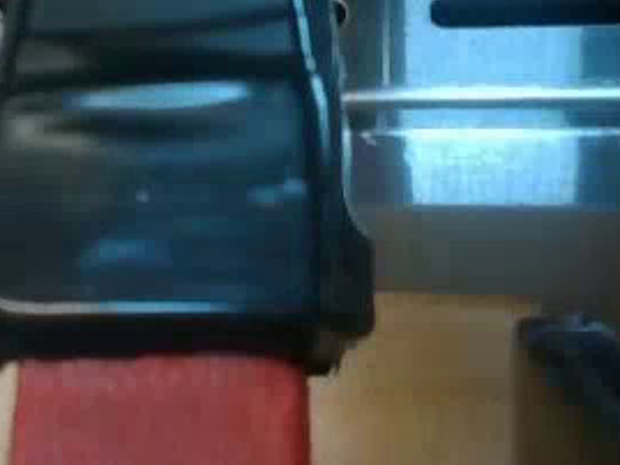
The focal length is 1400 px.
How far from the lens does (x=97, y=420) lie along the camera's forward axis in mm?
92

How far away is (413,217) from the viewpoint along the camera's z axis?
204 millimetres

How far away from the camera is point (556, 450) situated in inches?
4.57

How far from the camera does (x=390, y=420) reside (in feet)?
0.807

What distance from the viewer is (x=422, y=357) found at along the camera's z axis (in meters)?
0.248

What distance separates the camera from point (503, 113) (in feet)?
0.658

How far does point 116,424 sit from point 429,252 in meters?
0.126

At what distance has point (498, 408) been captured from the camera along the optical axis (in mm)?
245

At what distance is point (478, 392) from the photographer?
0.808 ft

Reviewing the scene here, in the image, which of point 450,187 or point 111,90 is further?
point 450,187

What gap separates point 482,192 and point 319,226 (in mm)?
113

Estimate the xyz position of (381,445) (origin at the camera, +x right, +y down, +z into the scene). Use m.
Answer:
(0.012, 0.036, 0.245)

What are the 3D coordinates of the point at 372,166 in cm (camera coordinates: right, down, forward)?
(0.9, -0.9, 20.2)

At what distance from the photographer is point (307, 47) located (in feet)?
0.310

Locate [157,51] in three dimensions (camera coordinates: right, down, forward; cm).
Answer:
(-1.0, -1.2, 9.4)

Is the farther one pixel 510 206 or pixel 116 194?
pixel 510 206

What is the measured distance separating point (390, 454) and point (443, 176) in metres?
0.063

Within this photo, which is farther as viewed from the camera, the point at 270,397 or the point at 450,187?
the point at 450,187

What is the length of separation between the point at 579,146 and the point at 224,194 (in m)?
0.116

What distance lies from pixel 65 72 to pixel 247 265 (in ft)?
0.061
